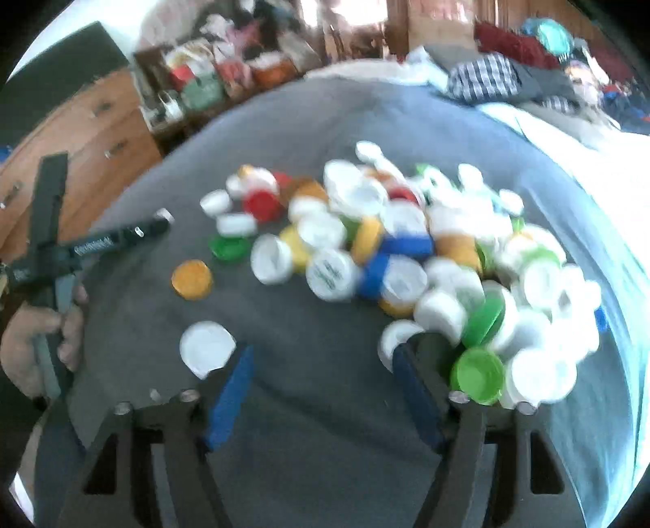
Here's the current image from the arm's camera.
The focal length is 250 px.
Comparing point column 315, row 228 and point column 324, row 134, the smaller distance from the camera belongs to point column 315, row 228.
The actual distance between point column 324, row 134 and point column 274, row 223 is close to 20 centimetres.
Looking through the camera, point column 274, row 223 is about 21 centimetres away.
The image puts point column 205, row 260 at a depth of 19 centimetres.
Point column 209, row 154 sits 32 centimetres from the camera.
